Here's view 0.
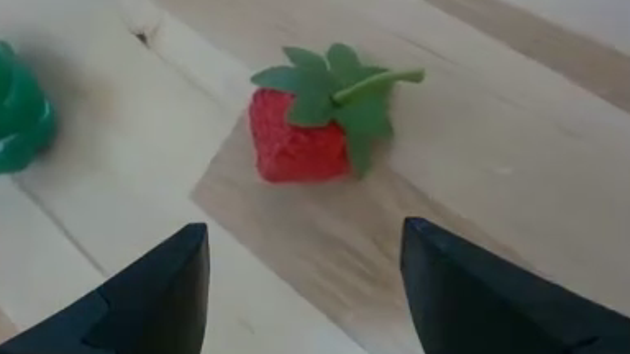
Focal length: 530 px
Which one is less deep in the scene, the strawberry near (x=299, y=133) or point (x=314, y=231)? strawberry near (x=299, y=133)
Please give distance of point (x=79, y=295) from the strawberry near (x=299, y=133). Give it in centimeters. 11.4
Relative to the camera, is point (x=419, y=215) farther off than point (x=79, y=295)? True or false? false
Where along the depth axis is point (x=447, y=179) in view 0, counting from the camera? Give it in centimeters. 15.0
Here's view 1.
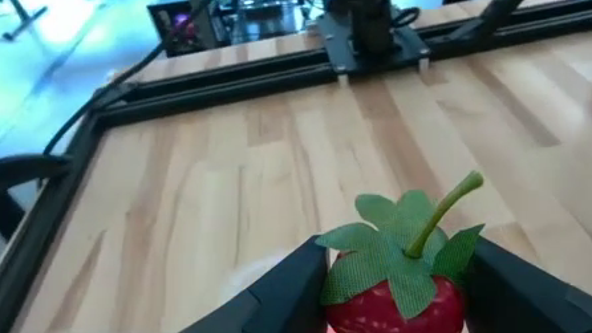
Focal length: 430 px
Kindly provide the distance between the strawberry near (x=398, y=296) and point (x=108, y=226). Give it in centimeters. 41.0
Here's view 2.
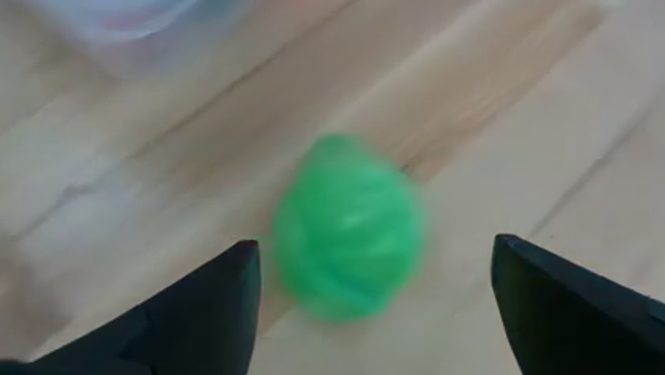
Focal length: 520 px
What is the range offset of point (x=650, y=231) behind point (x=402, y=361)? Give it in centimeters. 3.9
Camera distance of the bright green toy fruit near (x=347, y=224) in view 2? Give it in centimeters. 15.1
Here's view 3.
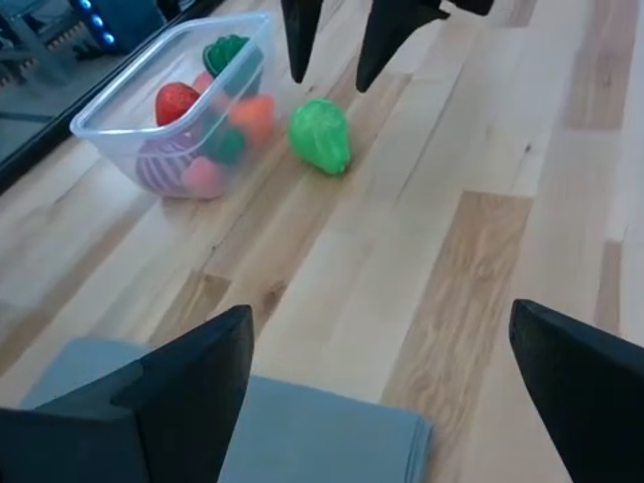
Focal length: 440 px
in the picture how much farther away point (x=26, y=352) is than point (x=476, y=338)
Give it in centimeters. 9.8
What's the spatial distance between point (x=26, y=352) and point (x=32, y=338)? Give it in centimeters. 1.1
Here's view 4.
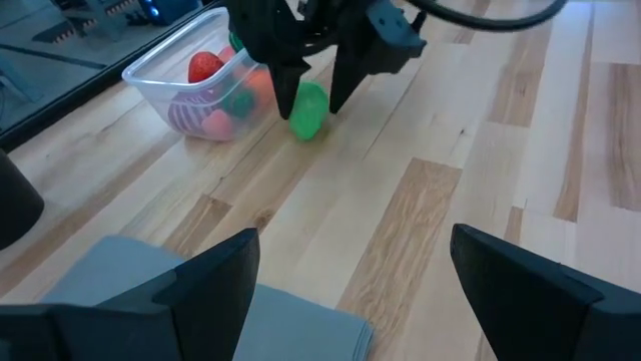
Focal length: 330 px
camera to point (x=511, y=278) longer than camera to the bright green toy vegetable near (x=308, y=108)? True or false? false
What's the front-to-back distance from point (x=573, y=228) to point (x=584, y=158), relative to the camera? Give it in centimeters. 4.0
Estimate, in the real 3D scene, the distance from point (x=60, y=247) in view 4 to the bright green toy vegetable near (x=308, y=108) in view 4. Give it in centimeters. 27.8
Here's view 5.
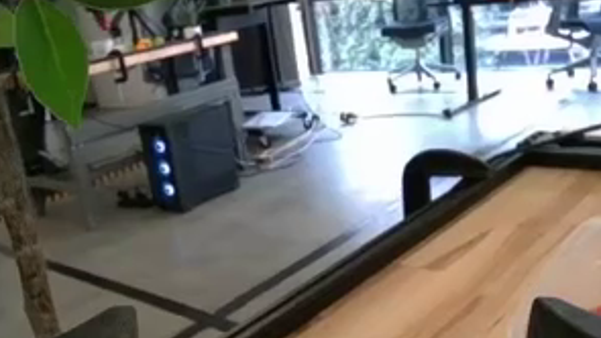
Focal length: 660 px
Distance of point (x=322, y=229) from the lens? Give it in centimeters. 303.5
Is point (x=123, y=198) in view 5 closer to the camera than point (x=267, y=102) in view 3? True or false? false
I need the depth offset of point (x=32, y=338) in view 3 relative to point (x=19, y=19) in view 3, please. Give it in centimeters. -269.4
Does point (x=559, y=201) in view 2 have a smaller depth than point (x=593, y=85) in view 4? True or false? true
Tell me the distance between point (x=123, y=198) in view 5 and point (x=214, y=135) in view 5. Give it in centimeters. 67.9
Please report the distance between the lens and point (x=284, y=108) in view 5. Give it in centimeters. 507.7
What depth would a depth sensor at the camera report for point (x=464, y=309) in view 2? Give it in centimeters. 20.1
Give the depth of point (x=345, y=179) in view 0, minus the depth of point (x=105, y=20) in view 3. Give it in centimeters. -292.8
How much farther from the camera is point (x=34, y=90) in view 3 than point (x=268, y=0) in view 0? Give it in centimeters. 308.4
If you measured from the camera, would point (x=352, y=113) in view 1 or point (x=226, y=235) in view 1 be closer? point (x=226, y=235) in view 1
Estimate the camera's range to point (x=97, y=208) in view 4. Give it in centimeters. 33.8
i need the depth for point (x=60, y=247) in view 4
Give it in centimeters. 31.0
